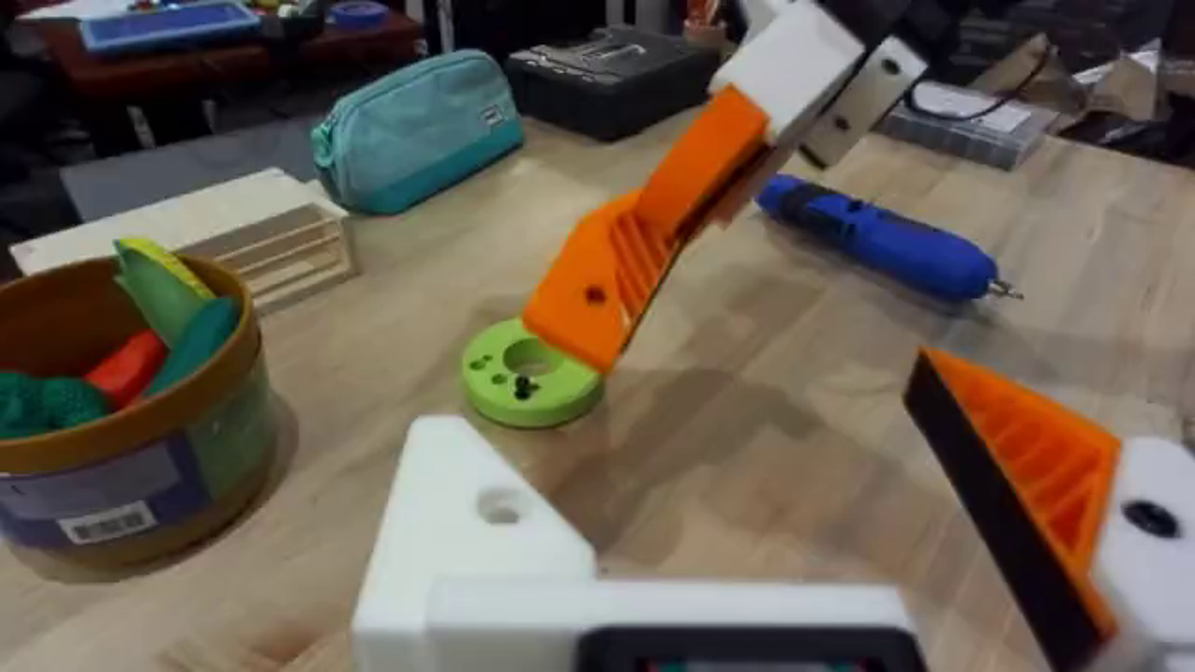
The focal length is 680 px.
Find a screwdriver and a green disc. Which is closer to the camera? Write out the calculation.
Screwdriver: at (893, 243), depth ~ 52.3 cm
Green disc: at (533, 389), depth ~ 39.8 cm
Compare the depths: 39.8 < 52.3
Closer: green disc
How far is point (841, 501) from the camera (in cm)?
36.6
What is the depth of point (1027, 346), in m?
0.480
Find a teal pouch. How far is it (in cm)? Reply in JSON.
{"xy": [421, 127], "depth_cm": 61.0}
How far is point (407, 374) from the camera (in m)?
0.435
